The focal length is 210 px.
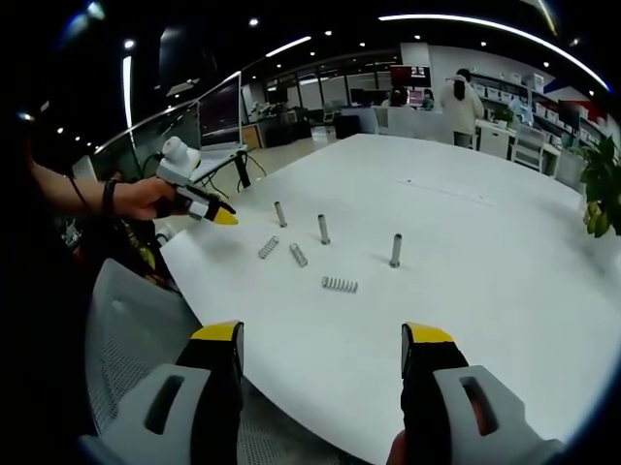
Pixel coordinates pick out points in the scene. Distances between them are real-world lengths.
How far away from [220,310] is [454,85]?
106.41 inches

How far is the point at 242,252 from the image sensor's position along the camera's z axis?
1.304ft

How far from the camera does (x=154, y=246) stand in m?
0.860

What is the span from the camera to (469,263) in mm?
275

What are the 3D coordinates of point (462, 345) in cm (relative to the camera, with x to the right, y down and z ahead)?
(17.8, 13.4, 18.1)

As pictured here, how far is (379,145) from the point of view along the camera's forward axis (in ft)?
2.877

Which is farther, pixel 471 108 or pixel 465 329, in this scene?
pixel 471 108

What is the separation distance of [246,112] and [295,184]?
5729 mm

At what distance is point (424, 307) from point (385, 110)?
227.9 cm

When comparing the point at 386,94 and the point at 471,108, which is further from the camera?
the point at 386,94

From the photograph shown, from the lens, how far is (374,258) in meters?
0.330

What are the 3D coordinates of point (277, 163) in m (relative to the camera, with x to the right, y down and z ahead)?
(-0.727, -1.337, 3.505)

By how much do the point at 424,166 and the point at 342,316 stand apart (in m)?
0.604

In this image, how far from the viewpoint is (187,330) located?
0.257 m

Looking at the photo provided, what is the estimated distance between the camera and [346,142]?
0.989 meters

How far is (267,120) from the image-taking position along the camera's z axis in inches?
173.52

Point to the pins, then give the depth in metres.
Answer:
(322, 230), 0.359 metres
